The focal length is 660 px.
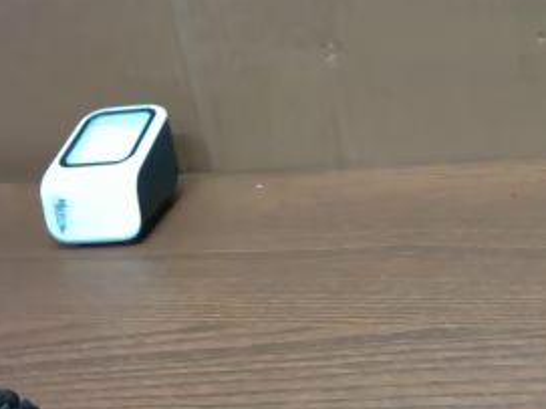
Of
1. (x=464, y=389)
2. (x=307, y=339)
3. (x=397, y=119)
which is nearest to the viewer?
(x=464, y=389)

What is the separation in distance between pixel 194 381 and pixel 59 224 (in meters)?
0.248

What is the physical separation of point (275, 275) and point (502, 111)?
0.860 ft

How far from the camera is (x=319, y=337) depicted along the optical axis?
0.417 metres

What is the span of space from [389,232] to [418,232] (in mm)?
23

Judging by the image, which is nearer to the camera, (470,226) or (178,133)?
(470,226)

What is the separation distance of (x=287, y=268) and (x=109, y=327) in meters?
0.130

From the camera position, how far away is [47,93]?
738mm

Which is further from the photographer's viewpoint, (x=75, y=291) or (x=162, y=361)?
(x=75, y=291)

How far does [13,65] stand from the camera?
0.737 meters

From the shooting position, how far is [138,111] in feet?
2.096

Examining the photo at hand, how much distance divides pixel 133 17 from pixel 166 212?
19.5 cm

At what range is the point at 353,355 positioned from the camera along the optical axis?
1.290 ft

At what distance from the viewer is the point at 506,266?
44.0 centimetres

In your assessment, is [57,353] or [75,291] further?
[75,291]

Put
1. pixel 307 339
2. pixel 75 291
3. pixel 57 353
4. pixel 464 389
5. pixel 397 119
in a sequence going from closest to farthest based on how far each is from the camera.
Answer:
pixel 464 389, pixel 307 339, pixel 57 353, pixel 75 291, pixel 397 119

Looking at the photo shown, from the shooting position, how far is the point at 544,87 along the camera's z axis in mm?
553

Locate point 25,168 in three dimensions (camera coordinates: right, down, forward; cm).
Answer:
(-27.8, -4.2, 79.8)

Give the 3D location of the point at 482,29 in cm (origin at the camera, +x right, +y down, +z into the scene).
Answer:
(18.4, -15.4, 54.9)

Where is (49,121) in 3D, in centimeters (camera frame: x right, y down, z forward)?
(-23.9, -9.1, 75.5)

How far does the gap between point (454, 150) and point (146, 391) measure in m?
0.359

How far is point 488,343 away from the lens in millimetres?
374

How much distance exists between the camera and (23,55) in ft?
2.381
